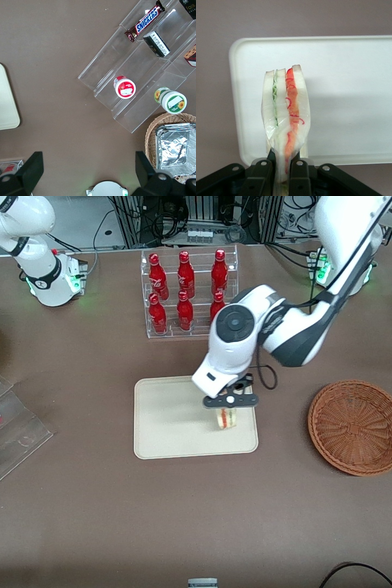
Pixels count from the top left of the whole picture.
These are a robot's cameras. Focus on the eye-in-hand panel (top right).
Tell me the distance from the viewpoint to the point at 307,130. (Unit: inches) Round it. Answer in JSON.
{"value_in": 6}
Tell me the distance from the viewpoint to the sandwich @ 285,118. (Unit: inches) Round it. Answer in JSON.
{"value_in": 6}
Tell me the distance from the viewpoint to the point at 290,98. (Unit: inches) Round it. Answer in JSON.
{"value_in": 6}
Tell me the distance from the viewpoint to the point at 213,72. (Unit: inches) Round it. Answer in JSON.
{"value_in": 12}
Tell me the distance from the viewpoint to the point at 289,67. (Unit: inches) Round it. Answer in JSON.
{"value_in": 12}
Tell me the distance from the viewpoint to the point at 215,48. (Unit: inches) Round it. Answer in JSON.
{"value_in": 12}
